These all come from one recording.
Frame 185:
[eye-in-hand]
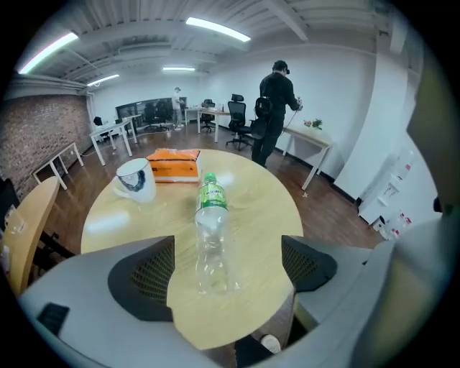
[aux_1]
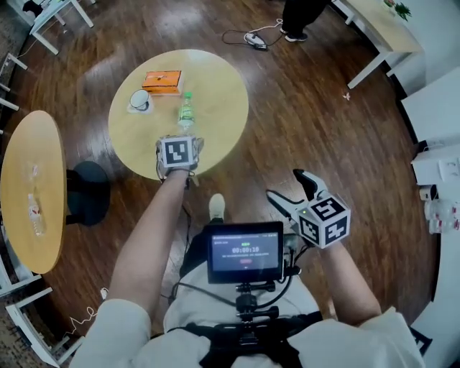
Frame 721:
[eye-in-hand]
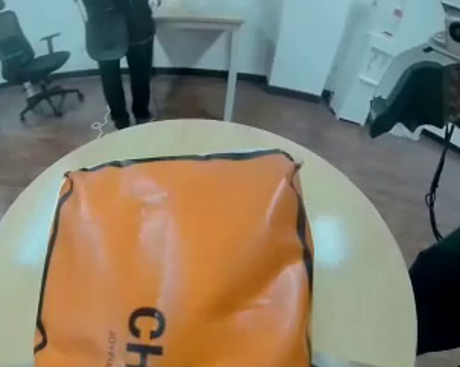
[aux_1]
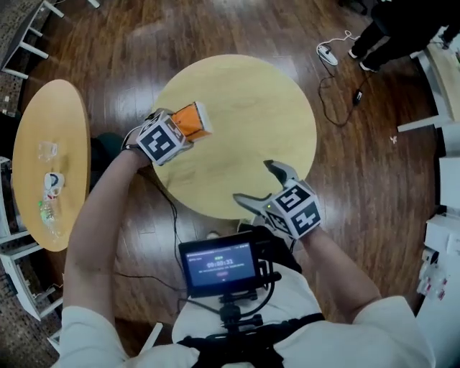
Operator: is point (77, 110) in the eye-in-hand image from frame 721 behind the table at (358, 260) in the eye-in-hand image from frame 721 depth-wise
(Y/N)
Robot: Y
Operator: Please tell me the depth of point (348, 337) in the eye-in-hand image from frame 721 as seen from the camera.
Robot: ~21.0 centimeters
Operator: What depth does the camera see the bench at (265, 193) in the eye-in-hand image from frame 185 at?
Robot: ~28.6 centimeters
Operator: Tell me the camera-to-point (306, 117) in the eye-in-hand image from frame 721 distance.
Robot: ~217.4 centimeters
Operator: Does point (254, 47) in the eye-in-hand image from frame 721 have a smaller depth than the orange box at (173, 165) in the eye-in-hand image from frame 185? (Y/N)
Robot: N
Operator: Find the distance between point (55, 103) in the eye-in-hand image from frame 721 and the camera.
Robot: ~193.8 centimeters
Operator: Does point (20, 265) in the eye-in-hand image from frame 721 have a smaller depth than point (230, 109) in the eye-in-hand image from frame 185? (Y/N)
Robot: Y
